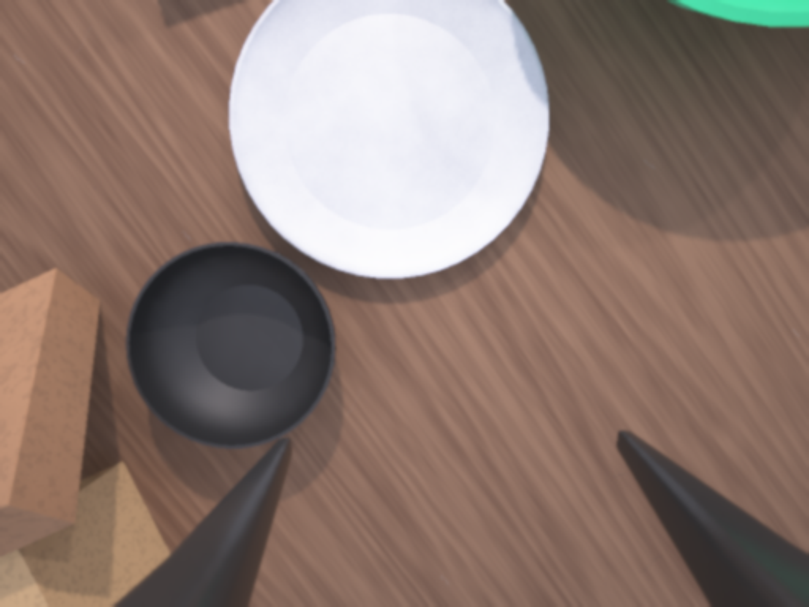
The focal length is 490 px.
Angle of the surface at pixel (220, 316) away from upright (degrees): 90
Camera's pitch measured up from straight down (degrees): 4
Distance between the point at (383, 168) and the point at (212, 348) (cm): 12
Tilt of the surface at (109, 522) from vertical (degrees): 0
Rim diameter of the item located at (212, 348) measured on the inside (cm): 8
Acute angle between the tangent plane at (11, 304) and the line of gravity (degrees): 48
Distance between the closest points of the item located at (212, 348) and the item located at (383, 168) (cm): 1
